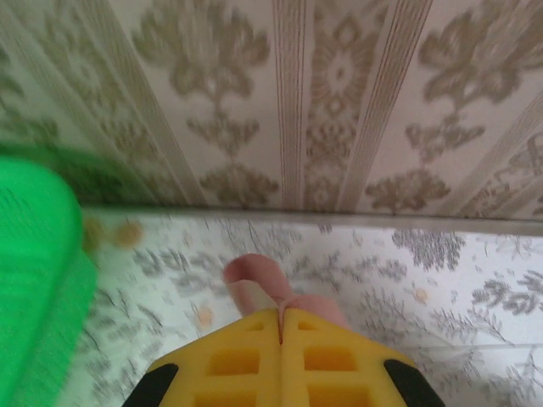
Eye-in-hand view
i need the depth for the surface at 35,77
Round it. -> 0.19 meters.
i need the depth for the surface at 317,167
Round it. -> 0.25 meters.
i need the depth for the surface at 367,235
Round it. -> 0.28 meters.
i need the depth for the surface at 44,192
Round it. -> 0.21 meters.
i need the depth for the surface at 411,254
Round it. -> 0.27 meters.
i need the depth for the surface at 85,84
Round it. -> 0.19 meters.
